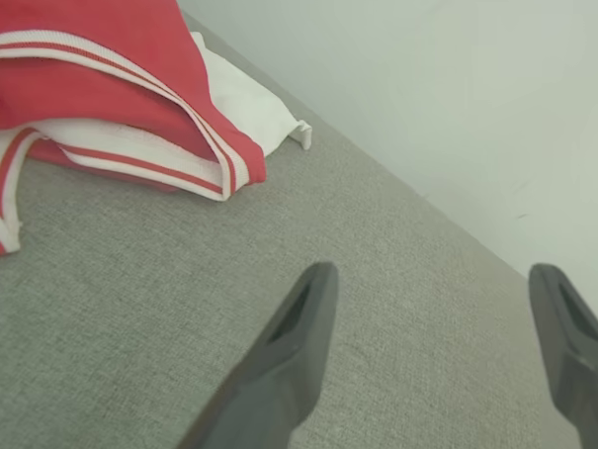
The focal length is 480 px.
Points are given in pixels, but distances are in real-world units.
Between point [106, 213] and point [588, 190], the distance is 0.58 meters.
From the camera, point [532, 242] is more distant than point [273, 269] by 0.37 meters.
In this image, point [479, 322] is behind point [106, 213] by roughly 0.09 meters.
